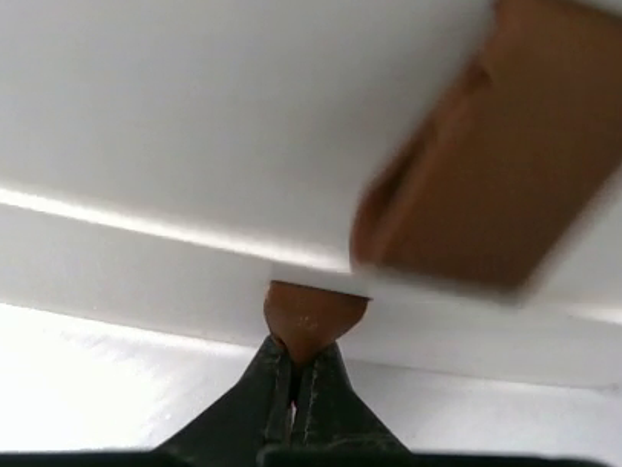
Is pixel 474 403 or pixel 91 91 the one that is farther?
pixel 474 403

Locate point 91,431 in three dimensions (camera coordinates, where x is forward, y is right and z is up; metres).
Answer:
(0.149, -0.056, -0.050)

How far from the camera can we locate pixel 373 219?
0.089 metres

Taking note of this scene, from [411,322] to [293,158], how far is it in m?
0.070

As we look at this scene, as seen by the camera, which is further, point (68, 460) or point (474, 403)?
point (474, 403)

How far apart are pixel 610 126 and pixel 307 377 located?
6.9 centimetres

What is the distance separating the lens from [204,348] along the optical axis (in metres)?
0.164

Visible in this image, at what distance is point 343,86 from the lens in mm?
77

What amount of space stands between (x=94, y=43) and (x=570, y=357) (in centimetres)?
14.4

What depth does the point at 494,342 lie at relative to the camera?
155 millimetres

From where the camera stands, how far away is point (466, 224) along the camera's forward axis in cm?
8.2

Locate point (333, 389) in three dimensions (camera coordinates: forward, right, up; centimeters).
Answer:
(10.5, 0.4, -2.8)

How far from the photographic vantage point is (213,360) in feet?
0.538

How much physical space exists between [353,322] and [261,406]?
0.139ft

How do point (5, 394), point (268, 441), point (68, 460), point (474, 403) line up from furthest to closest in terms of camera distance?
point (474, 403), point (5, 394), point (268, 441), point (68, 460)

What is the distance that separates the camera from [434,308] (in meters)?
0.139

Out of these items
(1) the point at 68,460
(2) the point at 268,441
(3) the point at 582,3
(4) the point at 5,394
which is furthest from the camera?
(4) the point at 5,394

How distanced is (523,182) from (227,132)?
0.041 metres

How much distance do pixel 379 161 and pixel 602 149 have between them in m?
0.030

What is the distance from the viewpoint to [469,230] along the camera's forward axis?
0.082 meters

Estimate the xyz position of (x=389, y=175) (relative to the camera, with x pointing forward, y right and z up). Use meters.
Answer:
(0.086, 0.011, 0.008)

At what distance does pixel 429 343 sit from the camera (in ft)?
0.523

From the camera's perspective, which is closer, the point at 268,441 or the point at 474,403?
the point at 268,441
